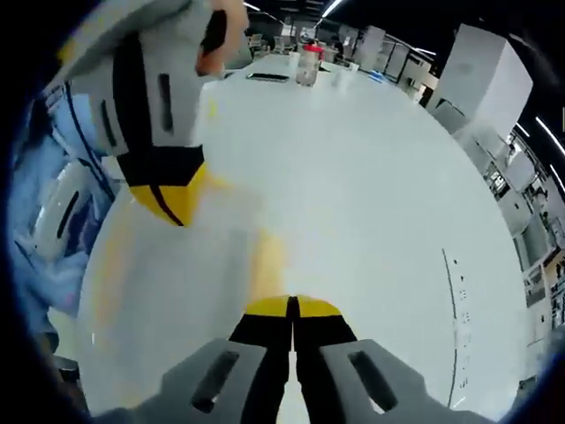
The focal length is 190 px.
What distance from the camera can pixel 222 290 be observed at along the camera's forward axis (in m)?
0.174

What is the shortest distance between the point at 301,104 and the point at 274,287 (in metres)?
0.469

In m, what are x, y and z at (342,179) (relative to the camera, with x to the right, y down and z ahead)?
(0.082, -0.059, 0.296)

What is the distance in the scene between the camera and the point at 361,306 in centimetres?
18.4

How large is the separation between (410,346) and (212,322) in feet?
0.781

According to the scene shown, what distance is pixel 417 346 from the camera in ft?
0.507

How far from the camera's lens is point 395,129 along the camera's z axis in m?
0.489

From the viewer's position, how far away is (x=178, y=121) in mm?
58

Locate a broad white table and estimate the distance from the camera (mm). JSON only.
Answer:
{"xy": [371, 176], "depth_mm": 316}

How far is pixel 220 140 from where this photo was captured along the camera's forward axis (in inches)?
12.22

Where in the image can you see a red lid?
[312,49]

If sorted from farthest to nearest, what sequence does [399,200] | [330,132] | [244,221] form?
[330,132] → [399,200] → [244,221]

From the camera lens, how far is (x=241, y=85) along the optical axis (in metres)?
0.511

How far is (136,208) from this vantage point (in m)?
0.204

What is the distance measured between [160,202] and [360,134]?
0.440m

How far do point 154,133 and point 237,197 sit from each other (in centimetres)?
18.4

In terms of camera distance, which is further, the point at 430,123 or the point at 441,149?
the point at 430,123

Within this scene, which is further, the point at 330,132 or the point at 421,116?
the point at 421,116

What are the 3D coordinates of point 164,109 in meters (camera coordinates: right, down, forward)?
(-0.053, -0.043, 0.054)
